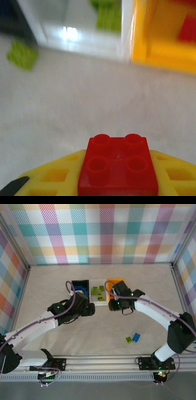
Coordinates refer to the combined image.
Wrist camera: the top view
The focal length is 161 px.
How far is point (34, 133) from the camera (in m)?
0.244
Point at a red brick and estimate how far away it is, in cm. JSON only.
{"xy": [117, 161], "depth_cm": 6.8}
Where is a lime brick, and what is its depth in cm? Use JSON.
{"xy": [22, 55], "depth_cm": 22.1}
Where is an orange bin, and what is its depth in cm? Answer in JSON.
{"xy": [182, 53], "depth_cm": 15.1}
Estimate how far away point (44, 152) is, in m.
0.241
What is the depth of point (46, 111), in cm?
23.7
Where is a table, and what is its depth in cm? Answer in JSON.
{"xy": [109, 102], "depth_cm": 21.4}
